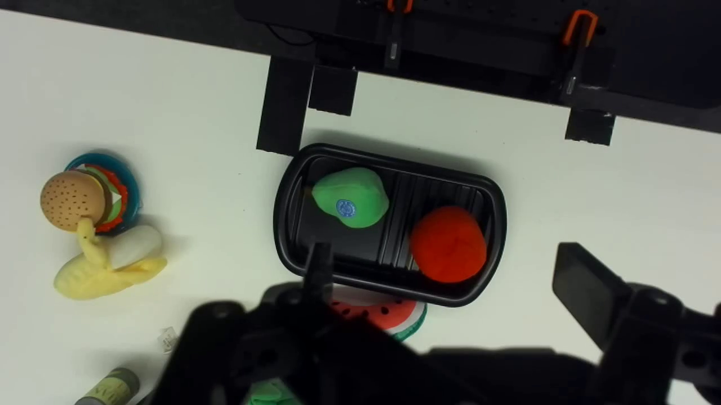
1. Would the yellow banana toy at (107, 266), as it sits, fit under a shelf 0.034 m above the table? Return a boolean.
False
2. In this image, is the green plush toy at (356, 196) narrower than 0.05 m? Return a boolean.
False
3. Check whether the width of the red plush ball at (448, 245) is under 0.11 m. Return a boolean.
True
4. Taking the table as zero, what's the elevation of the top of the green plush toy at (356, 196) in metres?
0.07
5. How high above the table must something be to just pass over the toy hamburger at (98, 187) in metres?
0.07
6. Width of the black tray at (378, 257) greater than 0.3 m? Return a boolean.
False
